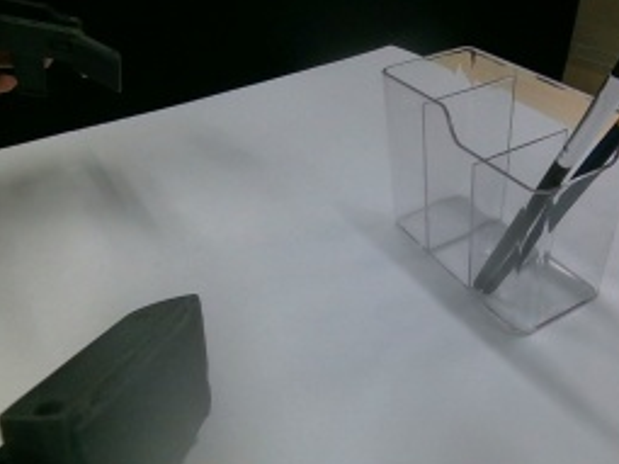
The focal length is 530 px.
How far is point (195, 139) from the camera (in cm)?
46.3
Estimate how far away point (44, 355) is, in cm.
27.8
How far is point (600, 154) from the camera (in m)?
0.226
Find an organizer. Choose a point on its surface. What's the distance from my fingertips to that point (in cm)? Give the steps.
Where the fingertips would meet: pixel (433, 324), depth ≈ 11.2 cm
Organizer: pixel (481, 117), depth ≈ 28.1 cm
Forward = object depth - fingertip depth = 28.1 - 11.2 = 16.9 cm
Right of the fingertips ≈ 3.9 cm
Down from the fingertips ≈ -9.8 cm
Straight-line distance = sqrt(forward^2 + right^2 + down^2) = sqrt(16.9^2 + 3.9^2 + (-9.8)^2) = 19.9 cm
